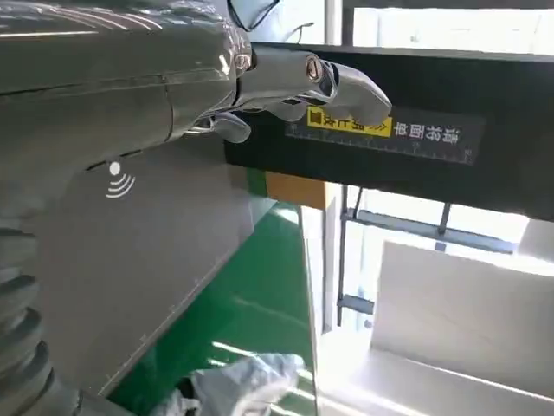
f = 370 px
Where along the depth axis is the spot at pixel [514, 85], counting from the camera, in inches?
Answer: Approx. 12 in.
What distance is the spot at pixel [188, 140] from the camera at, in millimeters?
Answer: Approx. 414 mm.
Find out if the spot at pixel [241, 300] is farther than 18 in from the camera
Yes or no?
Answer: Yes.
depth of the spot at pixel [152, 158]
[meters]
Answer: Approx. 0.37 m.
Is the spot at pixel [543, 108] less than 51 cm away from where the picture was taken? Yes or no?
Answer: Yes.
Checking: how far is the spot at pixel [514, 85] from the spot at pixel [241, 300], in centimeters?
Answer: Approx. 49 cm.
